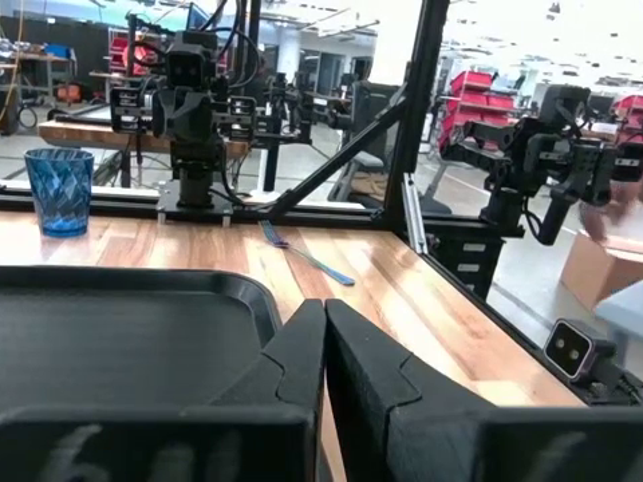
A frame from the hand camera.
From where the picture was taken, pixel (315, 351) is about 7.5 cm away.
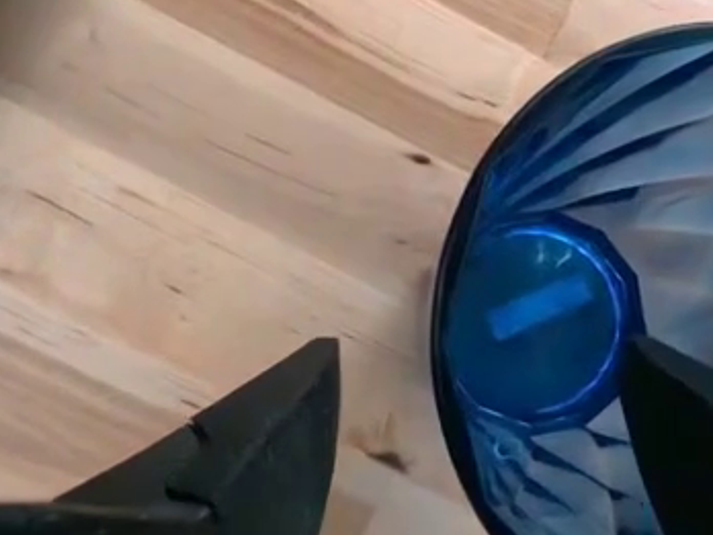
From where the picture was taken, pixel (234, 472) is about 6.4 cm away.
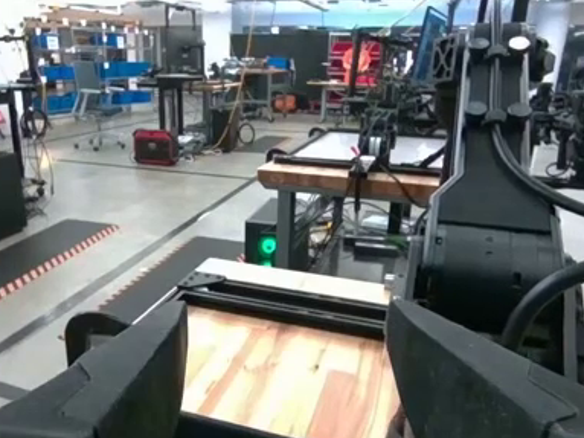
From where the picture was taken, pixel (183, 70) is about 521.9 cm away.
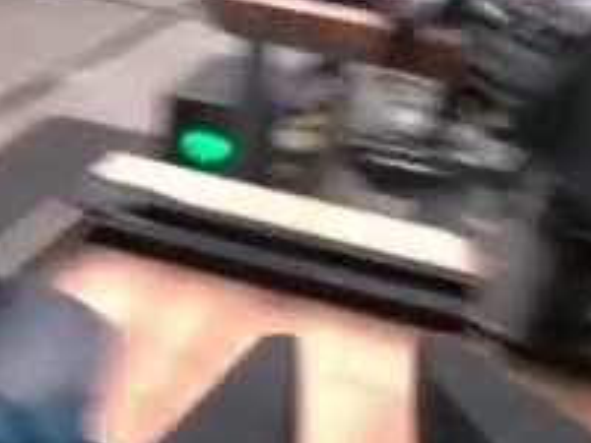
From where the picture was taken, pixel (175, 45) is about 409.6 cm away.
